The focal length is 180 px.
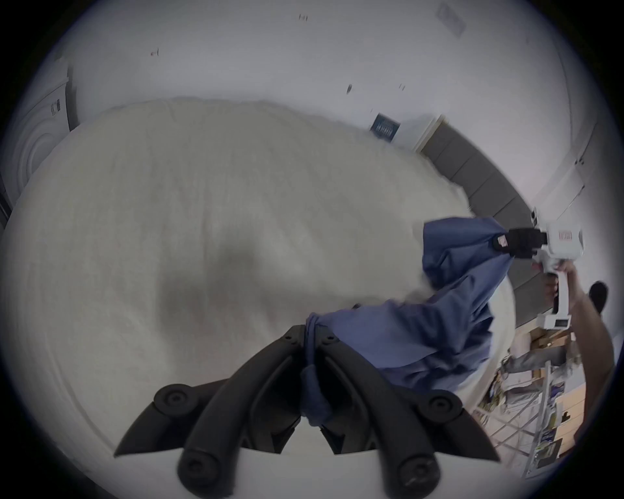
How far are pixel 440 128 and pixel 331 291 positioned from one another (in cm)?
120.8

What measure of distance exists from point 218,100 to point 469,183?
3.904 ft

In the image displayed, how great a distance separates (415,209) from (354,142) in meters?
0.344

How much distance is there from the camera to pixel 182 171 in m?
0.257

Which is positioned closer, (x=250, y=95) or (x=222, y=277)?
(x=222, y=277)

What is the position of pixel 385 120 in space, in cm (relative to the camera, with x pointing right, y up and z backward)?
(42.1, 75.2, -84.0)

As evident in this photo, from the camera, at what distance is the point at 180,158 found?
27.3cm

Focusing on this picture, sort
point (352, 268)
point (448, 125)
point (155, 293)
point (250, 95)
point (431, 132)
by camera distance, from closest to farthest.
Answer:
point (155, 293) → point (352, 268) → point (250, 95) → point (448, 125) → point (431, 132)

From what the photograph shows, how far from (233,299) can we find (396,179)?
564 millimetres

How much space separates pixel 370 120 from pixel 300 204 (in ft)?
2.987

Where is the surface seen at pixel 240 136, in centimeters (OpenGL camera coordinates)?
(-17.6, 28.2, -37.7)

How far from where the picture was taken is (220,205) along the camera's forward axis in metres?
0.247

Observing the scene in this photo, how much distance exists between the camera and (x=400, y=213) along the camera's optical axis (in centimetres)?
41.2

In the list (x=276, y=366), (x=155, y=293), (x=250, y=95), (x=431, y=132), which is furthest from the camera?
(x=431, y=132)

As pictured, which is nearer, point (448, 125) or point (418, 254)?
point (418, 254)

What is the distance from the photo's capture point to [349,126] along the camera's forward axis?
0.748 metres

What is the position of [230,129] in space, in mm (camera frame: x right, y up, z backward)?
(-212, 315, -384)

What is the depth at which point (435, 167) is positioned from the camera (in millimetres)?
831

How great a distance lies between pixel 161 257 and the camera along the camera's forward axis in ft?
0.580

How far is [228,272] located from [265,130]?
0.425m

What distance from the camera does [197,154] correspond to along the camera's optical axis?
29.3cm

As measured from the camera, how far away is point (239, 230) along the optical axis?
238mm

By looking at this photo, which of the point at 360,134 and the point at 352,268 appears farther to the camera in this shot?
the point at 360,134
